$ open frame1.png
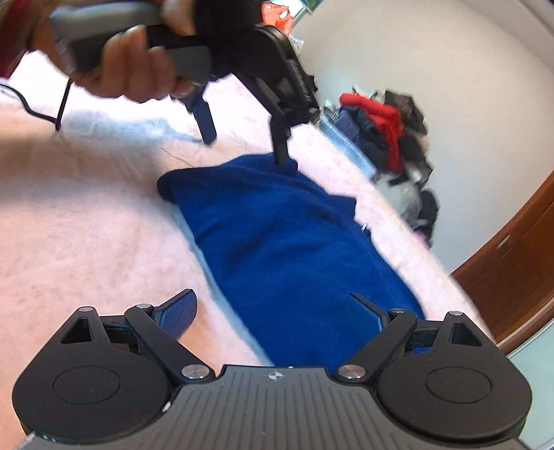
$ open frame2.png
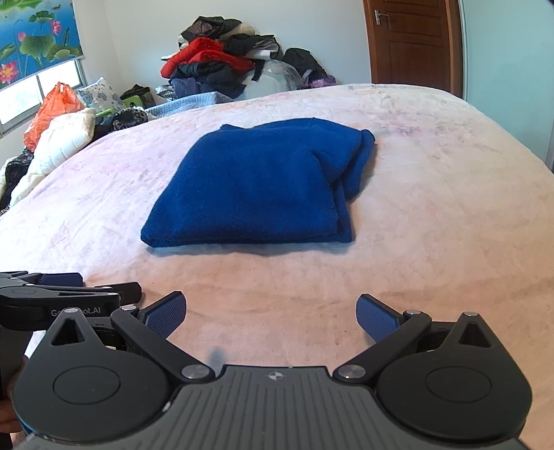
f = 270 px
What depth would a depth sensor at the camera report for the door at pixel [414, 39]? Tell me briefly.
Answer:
Close to 165.4 cm.
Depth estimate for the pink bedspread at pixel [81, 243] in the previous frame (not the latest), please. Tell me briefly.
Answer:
About 12.7 cm.
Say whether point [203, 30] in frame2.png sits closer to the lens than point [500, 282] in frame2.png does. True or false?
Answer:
False.
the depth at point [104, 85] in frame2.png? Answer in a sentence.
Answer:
Point [104, 85] in frame2.png sits about 189.4 cm away.
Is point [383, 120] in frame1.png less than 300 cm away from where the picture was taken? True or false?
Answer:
True.
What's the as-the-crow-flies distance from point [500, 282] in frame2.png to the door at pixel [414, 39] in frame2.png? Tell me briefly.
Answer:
About 246.2 cm apart.
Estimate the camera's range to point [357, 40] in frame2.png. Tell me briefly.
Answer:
183.4 cm or so.
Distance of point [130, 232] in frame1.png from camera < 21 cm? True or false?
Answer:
True.
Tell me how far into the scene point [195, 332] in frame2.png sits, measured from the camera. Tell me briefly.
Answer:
17.0 cm from the camera.
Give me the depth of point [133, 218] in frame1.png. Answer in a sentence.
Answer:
It's about 16.7 cm away.
